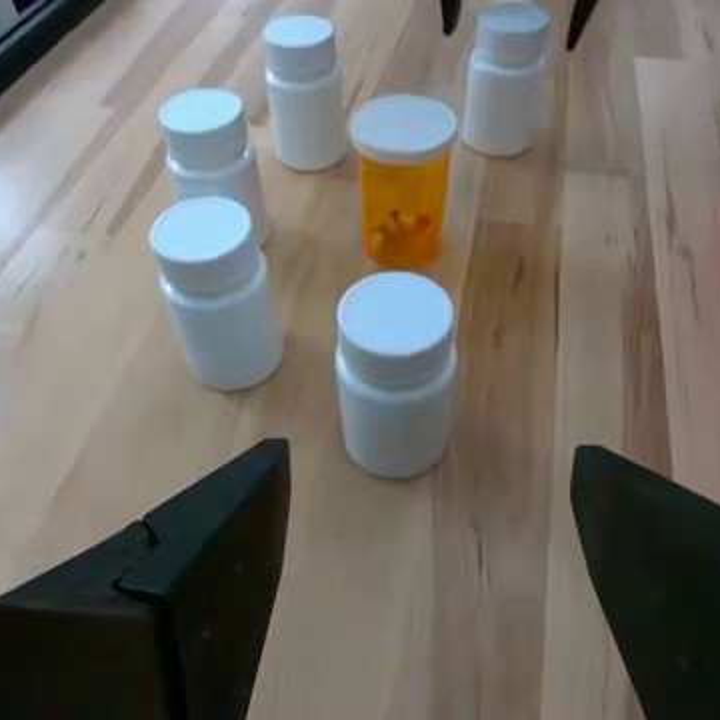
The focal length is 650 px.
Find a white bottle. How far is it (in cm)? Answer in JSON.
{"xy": [399, 357], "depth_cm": 18.7}
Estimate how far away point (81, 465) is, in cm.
24.4
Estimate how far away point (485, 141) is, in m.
0.364
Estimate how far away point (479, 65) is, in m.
0.334
